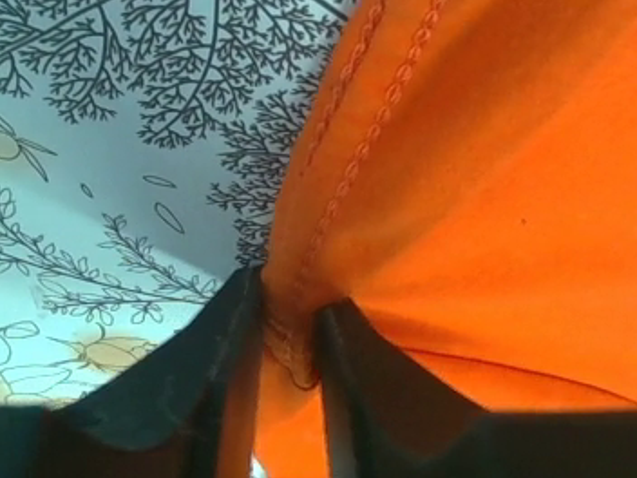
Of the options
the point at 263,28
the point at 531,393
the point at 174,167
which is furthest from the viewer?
the point at 531,393

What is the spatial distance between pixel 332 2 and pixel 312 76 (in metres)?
0.013

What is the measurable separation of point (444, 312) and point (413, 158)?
0.041 meters

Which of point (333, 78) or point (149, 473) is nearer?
point (149, 473)

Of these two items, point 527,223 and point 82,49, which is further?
point 527,223

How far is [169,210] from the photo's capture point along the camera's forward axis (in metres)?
0.135

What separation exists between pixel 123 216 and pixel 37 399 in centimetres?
8.1

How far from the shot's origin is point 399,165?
12.1 centimetres

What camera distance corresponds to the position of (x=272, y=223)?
0.450 ft

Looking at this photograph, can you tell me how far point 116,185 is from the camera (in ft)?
0.428

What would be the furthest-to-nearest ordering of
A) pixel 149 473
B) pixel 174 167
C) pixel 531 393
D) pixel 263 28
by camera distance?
pixel 531 393 → pixel 174 167 → pixel 263 28 → pixel 149 473

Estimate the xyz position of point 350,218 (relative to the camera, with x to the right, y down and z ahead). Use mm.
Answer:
(6, -4, 128)

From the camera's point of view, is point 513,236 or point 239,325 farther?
point 513,236

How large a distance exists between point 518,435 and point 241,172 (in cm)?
9.9

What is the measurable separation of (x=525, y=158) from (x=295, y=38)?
0.146 ft

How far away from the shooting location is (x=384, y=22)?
0.103 m

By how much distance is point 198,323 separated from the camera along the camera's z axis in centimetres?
11.1

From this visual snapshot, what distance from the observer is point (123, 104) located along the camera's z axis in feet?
0.382

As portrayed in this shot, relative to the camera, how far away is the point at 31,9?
4.06 inches

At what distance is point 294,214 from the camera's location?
0.421 ft

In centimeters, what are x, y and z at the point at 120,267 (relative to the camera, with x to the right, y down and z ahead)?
(-4.2, 0.6, 14.8)

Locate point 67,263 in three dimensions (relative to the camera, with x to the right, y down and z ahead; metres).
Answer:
(-0.053, 0.005, 0.147)

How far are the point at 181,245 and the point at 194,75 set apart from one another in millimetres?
42
